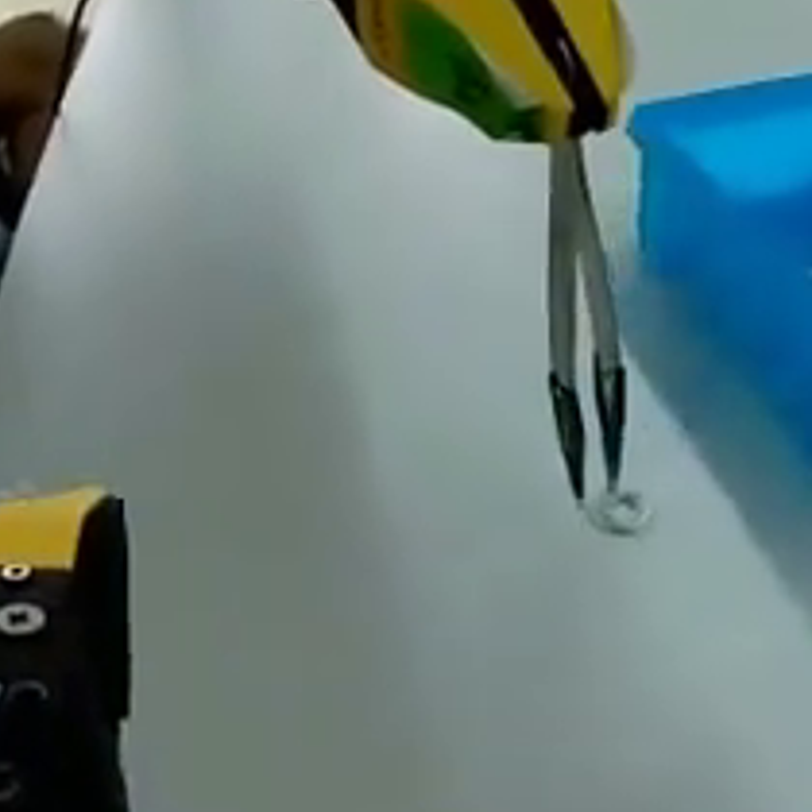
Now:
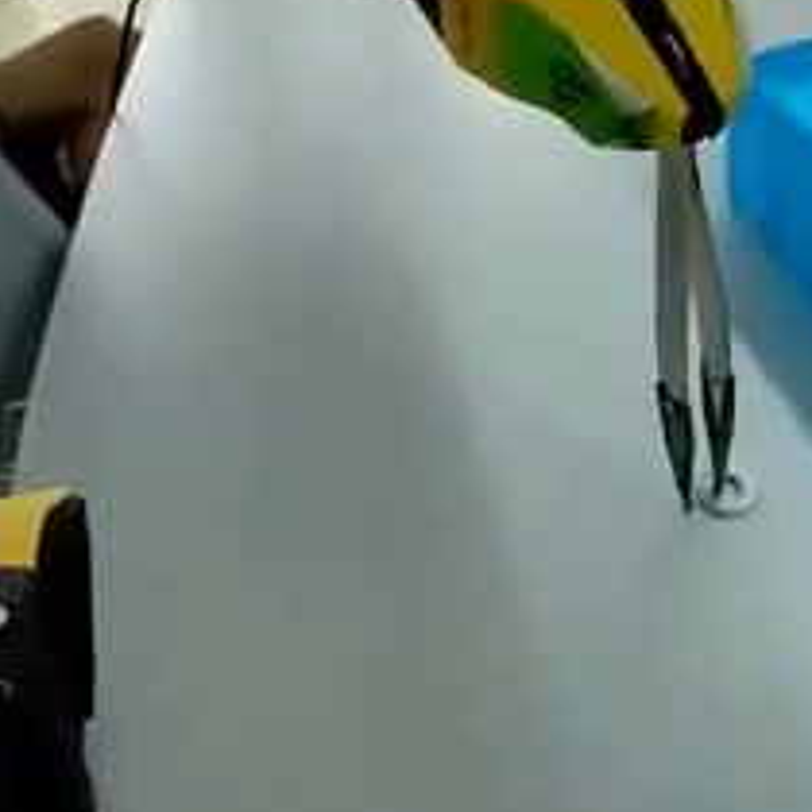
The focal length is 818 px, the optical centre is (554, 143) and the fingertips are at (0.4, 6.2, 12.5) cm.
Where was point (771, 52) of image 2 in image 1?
[683, 98]
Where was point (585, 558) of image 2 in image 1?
[490, 567]
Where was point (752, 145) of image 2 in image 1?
[659, 186]
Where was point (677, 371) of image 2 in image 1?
[567, 359]
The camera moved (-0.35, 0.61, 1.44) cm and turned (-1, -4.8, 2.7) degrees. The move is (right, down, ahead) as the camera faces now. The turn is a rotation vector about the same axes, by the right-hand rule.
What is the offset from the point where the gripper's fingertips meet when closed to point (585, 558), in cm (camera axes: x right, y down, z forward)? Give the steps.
Match in image 1: (490, 567)
Lens distortion: too large to triangulate
Depth by eye: about 17.2 cm
Right of the camera: about 0.7 cm
Down from the camera: about 9.6 cm
Offset = (right, down, depth) - fingertips = (0.7, 9.6, 17.2) - (0.4, 6.2, 12.5) = (0.3, 3.4, 4.7) cm
Is that point where the fingertips would close? no
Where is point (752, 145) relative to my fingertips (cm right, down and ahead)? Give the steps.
Match in image 1: (659, 186)
Lens distortion: too large to triangulate
Depth by eye: about 25.7 cm
Right of the camera = (x - centre x) * depth / focal length = (752 - 554) * 25.7 / 818 = 6.2 cm
Down from the camera = (y - centre y) * depth / focal length = (145 - 143) * 25.7 / 818 = 0.1 cm
Offset = (right, down, depth) - fingertips = (6.2, 0.1, 25.7) - (0.4, 6.2, 12.5) = (5.8, -6.1, 13.2) cm
Is that point where the fingertips would close? no
